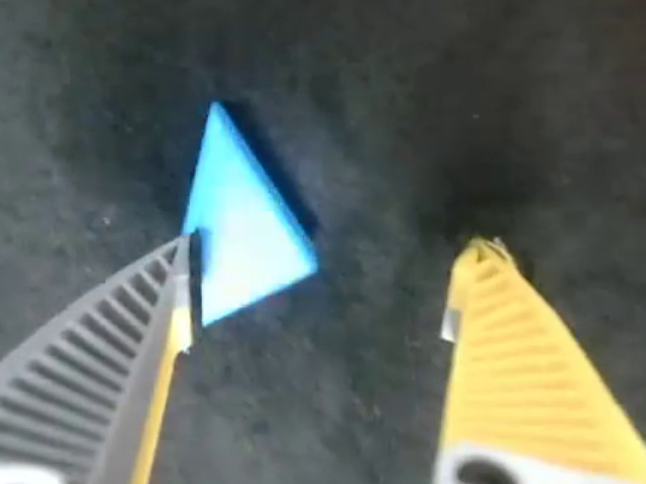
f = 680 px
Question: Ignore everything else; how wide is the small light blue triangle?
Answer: 19 mm

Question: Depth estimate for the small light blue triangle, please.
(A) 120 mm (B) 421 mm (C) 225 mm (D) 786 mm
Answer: A

